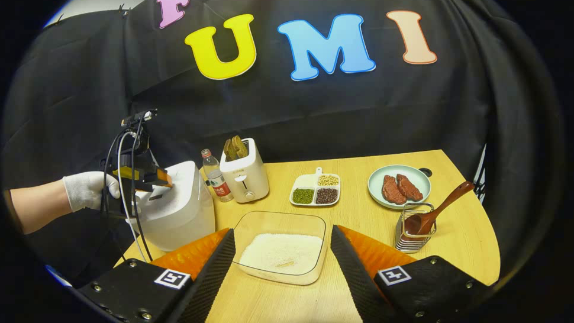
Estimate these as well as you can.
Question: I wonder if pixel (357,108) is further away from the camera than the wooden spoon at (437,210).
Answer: Yes.

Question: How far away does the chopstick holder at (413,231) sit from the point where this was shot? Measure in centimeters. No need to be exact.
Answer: The chopstick holder at (413,231) sits about 30 cm away.

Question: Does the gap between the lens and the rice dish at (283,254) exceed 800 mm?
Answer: No.

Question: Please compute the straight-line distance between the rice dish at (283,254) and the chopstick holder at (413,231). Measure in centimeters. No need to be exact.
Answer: Close to 30 cm.

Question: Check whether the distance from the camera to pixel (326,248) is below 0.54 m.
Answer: Yes.

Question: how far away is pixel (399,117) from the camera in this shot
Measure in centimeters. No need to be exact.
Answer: It's roughly 69 cm from the lens.

